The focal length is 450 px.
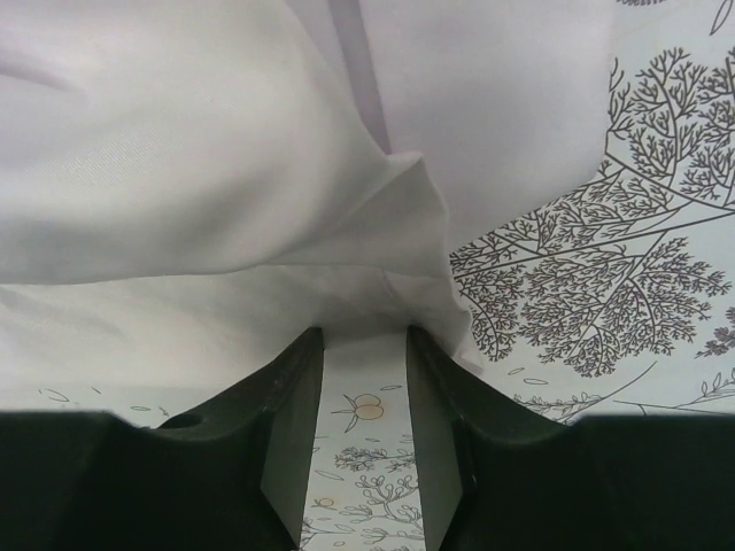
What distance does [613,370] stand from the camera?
0.160 m

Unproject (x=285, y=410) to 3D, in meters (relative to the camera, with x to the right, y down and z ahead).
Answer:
(-0.015, 0.024, 0.085)

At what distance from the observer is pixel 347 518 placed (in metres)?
0.222

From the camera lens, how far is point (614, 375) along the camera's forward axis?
0.162 meters

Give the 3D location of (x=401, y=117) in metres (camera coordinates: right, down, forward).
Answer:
(0.008, -0.040, 0.111)

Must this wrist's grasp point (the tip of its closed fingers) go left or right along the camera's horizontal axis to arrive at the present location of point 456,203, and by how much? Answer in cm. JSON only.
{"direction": "right", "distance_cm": 2.6}

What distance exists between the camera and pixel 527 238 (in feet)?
0.427

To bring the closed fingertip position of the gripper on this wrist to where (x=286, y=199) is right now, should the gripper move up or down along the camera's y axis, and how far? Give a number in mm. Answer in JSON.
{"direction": "up", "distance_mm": 41}

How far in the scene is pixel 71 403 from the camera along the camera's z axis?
17.3 centimetres

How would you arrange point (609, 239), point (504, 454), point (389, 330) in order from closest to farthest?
point (504, 454)
point (609, 239)
point (389, 330)

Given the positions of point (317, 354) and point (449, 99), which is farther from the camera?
point (317, 354)

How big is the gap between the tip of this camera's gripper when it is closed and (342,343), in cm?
0.9

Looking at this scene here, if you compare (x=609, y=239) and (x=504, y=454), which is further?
(x=609, y=239)

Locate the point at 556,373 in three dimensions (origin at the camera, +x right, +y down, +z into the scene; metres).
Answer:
(0.068, 0.034, 0.162)

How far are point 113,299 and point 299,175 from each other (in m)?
0.077

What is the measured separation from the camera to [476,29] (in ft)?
0.328

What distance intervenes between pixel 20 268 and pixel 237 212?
0.225ft

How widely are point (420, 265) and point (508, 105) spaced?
0.160 ft

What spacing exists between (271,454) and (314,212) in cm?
6.8

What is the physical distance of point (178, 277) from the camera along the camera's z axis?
5.47 inches

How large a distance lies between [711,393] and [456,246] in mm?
120

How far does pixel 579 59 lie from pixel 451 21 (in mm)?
31

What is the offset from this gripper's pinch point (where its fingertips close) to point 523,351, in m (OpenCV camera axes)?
(0.055, 0.006, 0.006)

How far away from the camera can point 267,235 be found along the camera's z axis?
0.127m

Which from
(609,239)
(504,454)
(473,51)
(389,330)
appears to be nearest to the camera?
(504,454)

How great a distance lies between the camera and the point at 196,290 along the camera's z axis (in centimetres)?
14.2
